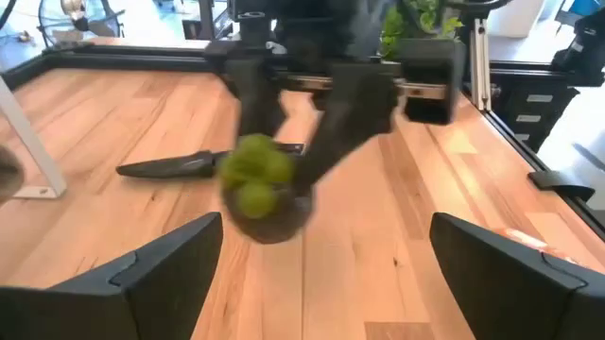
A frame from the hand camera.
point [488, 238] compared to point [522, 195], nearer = point [488, 238]
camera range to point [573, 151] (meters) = 1.876
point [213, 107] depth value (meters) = 0.446
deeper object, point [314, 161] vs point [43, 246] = point [43, 246]
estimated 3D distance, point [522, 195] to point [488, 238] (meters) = 0.300
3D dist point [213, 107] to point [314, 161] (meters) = 0.321
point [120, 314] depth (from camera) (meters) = 0.054
